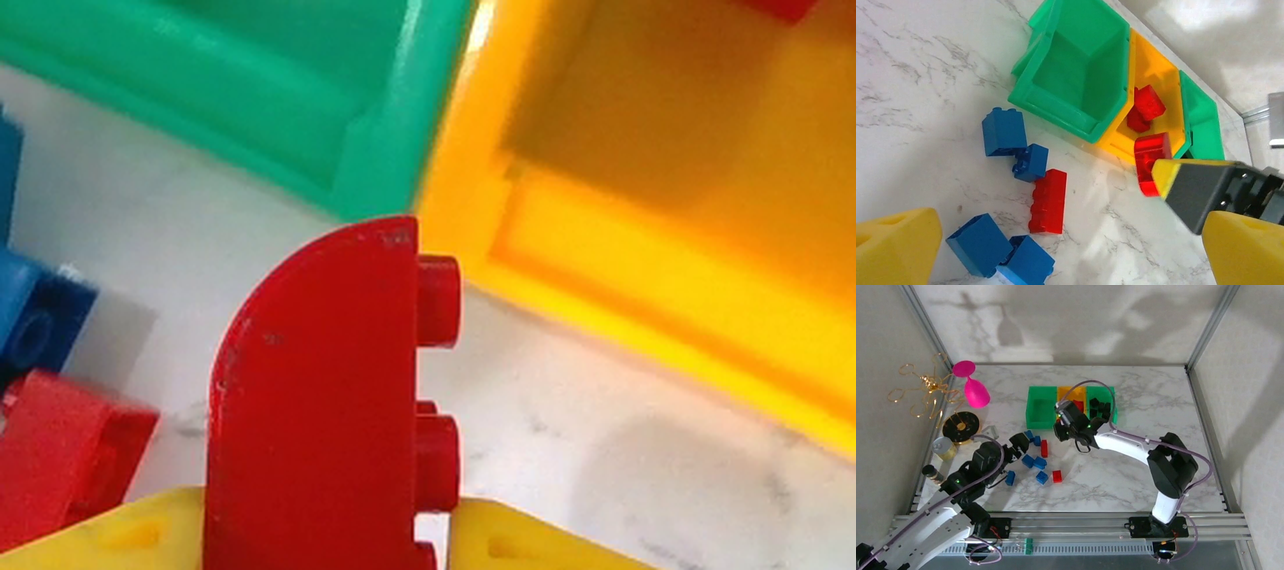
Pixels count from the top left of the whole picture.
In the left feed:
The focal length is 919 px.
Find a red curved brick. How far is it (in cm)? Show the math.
Pixel: (326, 466)
Edge pixels: (206, 476), (457, 486)
Apparent span = √((457 - 206)² + (486 - 476)²) = 251 px
True span ≈ 2.3 cm
Distance = focal length · true span / apparent span = 919 · 2.3 / 251 = 8.4 cm
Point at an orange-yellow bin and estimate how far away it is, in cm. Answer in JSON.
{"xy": [693, 94], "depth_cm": 20.4}
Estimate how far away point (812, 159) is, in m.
0.20
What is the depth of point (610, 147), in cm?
20.3
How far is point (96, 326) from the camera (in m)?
0.21
